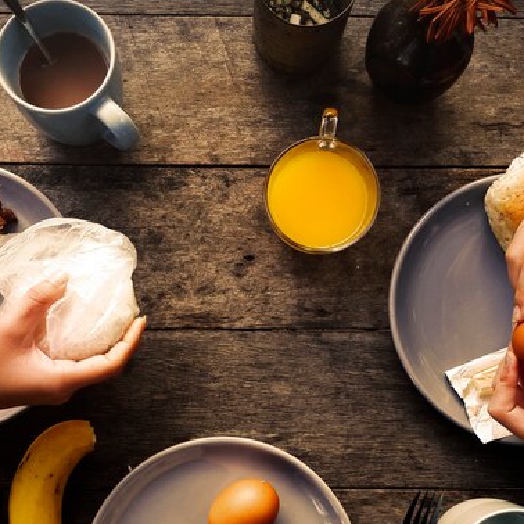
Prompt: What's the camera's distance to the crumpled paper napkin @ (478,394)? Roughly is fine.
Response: around 28 inches

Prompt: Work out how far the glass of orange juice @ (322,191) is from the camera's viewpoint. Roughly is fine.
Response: around 29 inches

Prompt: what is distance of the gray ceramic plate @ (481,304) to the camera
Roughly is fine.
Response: around 29 inches

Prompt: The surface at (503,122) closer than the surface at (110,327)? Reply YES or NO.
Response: NO

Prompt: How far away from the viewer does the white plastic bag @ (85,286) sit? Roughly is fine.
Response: around 26 inches

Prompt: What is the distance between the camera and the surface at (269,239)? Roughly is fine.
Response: around 29 inches

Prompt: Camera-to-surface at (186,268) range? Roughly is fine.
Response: around 29 inches

